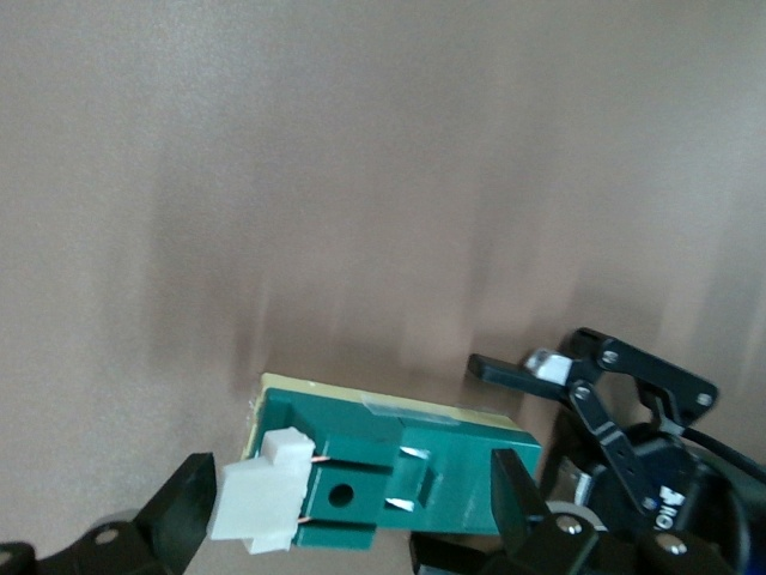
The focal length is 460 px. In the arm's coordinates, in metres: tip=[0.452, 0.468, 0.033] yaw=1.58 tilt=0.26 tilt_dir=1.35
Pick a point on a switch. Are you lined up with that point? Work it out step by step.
Switch: pixel (395, 473)
Where the gripper would land: (355, 458)
Error right in the picture ≈ 0.016 m
Error up in the picture ≈ -0.011 m
Picture right, in the arm's axes = (cos(yaw), sin(yaw)) = (cos(1.58), sin(1.58)) = (-0.009, 1.000)
Picture up, in the arm's axes = (-sin(yaw), cos(yaw)) = (-1.000, -0.009)
Move = error right × picture right + error up × picture up = 0.016 × (-0.009, 1.000) + (-0.011) × (-1.000, -0.009) = (0.011, 0.016) m
Goal = tip + move = (0.452, 0.468) + (0.011, 0.016) = (0.463, 0.484) m
Length of the move = √(0.011² + 0.016²) = 0.019 m
Lined up (within 0.02 m)? 0.019 < 0.02, so yes
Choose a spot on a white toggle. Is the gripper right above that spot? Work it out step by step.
White toggle: pixel (257, 494)
Where the gripper would land: (355, 458)
Error right in the picture ≈ -0.033 m
Error up in the picture ≈ 0.000 m
Picture right, in the arm's axes = (cos(yaw), sin(yaw)) = (cos(1.58), sin(1.58)) = (-0.009, 1.000)
Picture up, in the arm's axes = (-sin(yaw), cos(yaw)) = (-1.000, -0.009)
Move = error right × picture right + error up × picture up = -0.033 × (-0.009, 1.000) + 0.000 × (-1.000, -0.009) = (0.000, -0.033) m
Goal = tip + move = (0.452, 0.468) + (0.000, -0.033) = (0.452, 0.435) m
Length of the move = √(0.000² + (-0.033)²) = 0.033 m
Lined up (within 0.02 m)? 0.033 ≥ 0.02, so no
